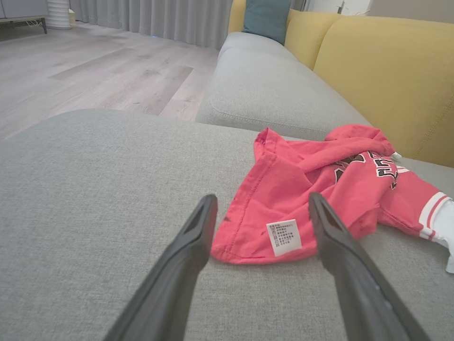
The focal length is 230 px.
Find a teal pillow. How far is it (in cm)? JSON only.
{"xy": [266, 12], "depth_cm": 229.1}
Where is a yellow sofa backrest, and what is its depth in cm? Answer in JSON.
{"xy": [445, 82], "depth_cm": 57.6}
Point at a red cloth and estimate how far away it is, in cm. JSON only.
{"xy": [380, 193], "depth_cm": 26.4}
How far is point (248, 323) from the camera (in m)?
0.169
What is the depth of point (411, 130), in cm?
66.4
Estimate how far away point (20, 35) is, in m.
1.891
